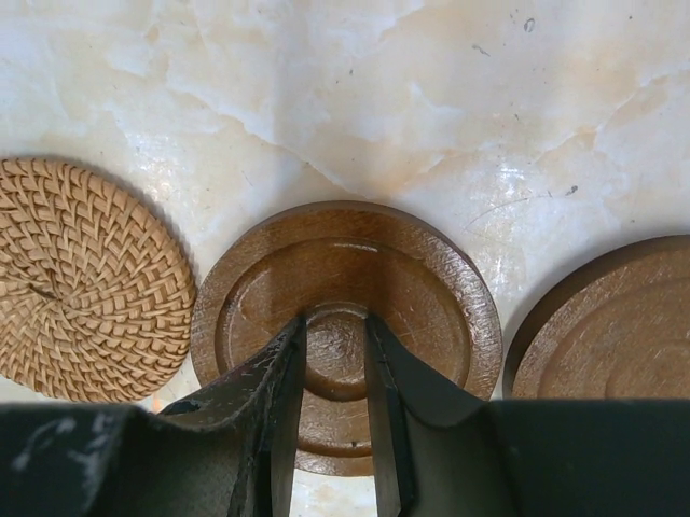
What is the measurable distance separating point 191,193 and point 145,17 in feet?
0.17

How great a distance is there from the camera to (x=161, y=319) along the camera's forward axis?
155 mm

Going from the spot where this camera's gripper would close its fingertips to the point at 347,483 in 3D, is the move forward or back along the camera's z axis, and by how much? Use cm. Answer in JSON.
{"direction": "forward", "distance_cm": 3.5}

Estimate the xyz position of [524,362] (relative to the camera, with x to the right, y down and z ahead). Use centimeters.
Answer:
(6.2, 3.5, 14.5)

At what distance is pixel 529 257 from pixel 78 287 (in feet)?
0.52

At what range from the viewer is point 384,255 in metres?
0.14

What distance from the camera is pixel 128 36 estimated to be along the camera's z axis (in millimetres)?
126

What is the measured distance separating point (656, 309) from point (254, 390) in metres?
0.13

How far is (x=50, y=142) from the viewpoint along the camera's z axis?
0.14 meters

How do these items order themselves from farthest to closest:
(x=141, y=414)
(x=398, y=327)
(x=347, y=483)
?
(x=347, y=483) → (x=398, y=327) → (x=141, y=414)

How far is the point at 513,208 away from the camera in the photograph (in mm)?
136

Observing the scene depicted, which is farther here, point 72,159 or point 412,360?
point 72,159

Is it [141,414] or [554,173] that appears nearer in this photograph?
[141,414]

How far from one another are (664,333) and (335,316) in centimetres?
11.1

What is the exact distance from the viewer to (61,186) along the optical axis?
140 millimetres

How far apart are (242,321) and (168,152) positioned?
0.202 ft

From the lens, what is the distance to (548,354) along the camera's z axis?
0.14 meters

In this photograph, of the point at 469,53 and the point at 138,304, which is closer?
the point at 469,53

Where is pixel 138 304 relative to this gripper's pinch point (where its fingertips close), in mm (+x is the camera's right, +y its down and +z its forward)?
(-71, -5, 4)

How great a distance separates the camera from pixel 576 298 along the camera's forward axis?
136 mm

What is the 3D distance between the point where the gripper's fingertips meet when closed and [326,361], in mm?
15

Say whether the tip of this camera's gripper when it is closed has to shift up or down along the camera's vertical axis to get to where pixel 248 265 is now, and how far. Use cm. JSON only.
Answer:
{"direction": "up", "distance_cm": 1.9}

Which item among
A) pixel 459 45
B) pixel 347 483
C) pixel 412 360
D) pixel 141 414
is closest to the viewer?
pixel 141 414

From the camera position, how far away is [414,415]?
61 mm

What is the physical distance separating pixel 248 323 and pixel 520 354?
0.314 ft

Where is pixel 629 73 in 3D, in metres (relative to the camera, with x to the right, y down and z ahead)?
(0.082, -0.054, 0.120)

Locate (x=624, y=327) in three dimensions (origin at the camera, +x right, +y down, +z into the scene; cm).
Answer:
(9.4, 2.2, 14.0)
